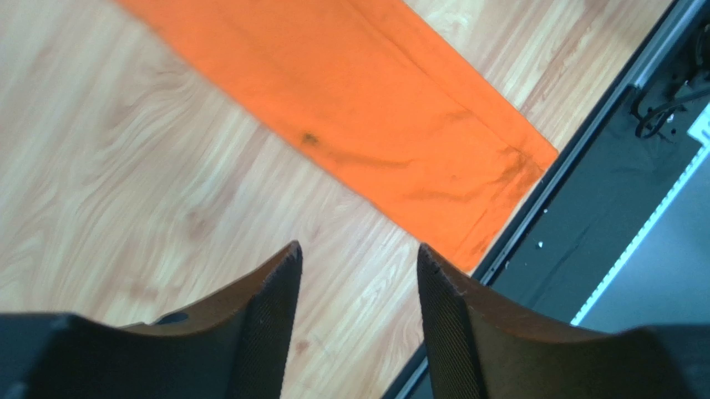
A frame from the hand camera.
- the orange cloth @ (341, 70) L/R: left
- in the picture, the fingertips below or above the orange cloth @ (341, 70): below
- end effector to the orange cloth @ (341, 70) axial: 21.4 cm
